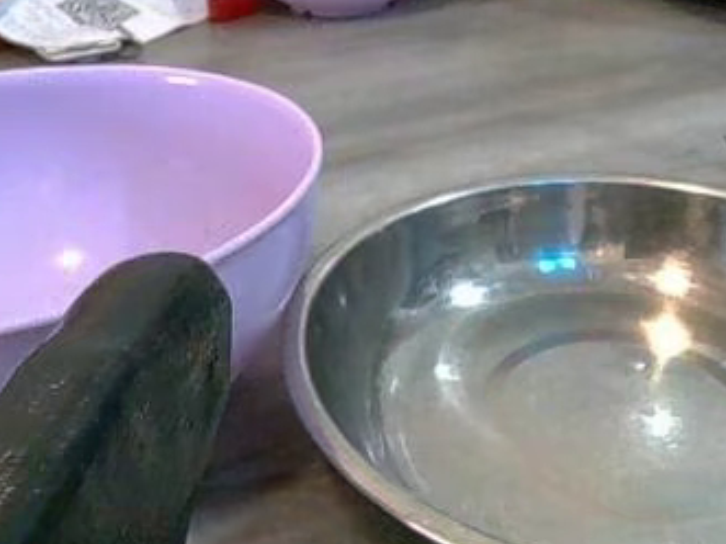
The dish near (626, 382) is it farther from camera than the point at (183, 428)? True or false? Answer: True.
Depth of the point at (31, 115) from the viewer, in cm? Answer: Around 25.9 cm.
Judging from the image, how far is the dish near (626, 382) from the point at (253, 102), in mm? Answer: Around 123 mm.
